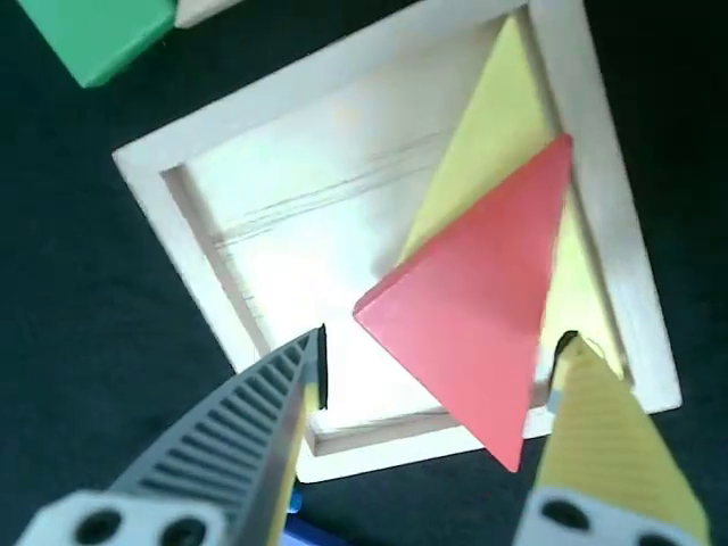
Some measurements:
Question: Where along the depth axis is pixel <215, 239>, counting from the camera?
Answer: about 15.5 centimetres

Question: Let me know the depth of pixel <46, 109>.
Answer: about 15.0 centimetres

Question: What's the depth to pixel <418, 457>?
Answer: about 16.9 centimetres

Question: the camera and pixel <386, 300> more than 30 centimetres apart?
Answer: no

